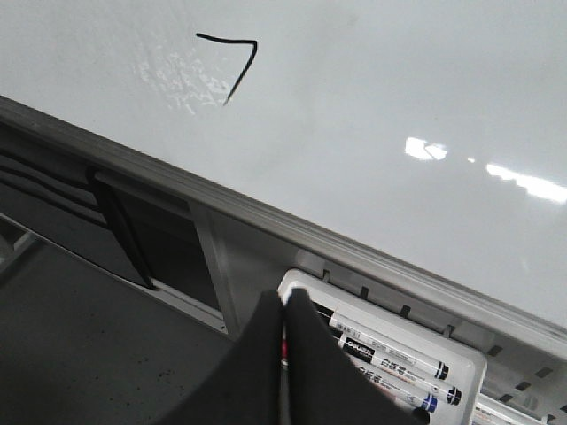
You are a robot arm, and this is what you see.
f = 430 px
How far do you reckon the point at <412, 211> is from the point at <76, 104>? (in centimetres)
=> 28.2
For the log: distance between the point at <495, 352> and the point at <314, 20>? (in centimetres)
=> 31.2
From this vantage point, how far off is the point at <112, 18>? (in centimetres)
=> 33.6
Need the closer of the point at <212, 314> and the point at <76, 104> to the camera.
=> point at <76, 104>
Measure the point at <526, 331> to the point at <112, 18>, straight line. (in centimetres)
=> 36.1
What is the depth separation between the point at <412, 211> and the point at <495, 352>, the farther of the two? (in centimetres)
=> 10.3
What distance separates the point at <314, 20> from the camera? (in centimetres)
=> 28.0
